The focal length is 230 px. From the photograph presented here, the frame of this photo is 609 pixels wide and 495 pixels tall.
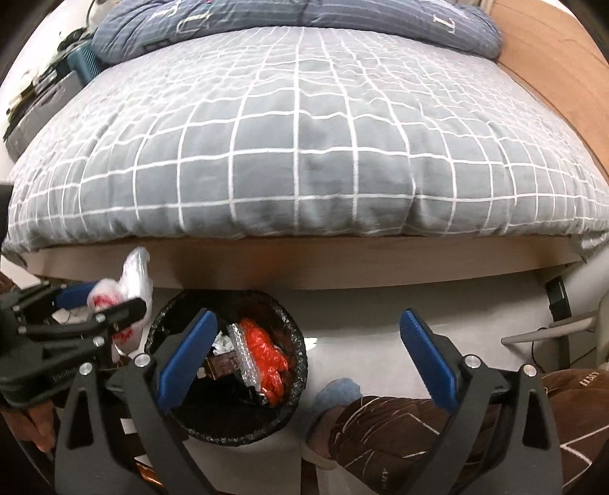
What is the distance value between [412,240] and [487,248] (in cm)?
15.5

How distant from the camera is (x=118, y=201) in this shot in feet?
0.54

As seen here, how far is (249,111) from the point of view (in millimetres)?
168

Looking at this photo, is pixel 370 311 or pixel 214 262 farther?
pixel 370 311

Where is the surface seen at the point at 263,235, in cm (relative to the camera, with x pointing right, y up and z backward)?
(-4.1, 1.1, -19.8)

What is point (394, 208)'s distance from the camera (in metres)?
0.18

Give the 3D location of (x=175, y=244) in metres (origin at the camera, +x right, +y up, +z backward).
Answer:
(-0.151, 0.004, -0.232)

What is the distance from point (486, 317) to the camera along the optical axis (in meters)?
0.59

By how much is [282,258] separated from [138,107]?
11.88 inches

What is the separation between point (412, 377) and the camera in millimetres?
528

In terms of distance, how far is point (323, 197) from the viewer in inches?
6.85

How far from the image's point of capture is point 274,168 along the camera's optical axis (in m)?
0.16

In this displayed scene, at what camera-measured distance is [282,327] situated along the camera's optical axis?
356 millimetres

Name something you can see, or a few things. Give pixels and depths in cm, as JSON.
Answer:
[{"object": "blue slipper", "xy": [338, 392], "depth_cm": 48.0}, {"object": "red plastic bag", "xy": [266, 354], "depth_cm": 41.0}, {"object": "grey checked duvet", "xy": [304, 152], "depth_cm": 16.4}]

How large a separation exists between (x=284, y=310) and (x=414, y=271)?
0.698 feet

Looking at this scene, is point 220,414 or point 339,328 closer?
point 220,414

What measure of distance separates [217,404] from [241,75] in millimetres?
588

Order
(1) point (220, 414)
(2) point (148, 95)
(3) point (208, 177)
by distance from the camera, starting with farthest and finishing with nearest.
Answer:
(1) point (220, 414) → (2) point (148, 95) → (3) point (208, 177)
